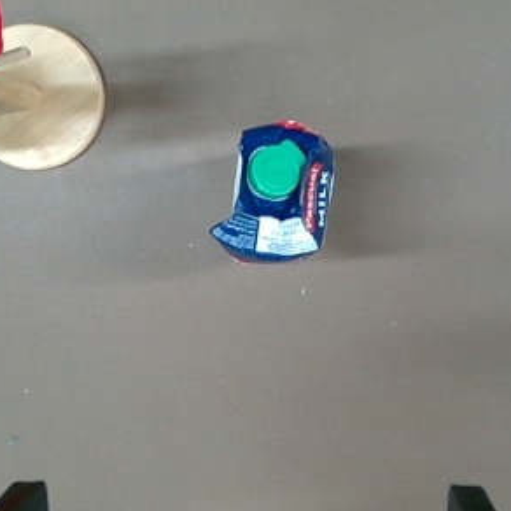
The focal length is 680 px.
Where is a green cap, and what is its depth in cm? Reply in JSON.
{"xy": [275, 167], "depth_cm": 40.9}
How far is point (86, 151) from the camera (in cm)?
60.0
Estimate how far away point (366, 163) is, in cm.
59.3
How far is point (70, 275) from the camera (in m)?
0.61
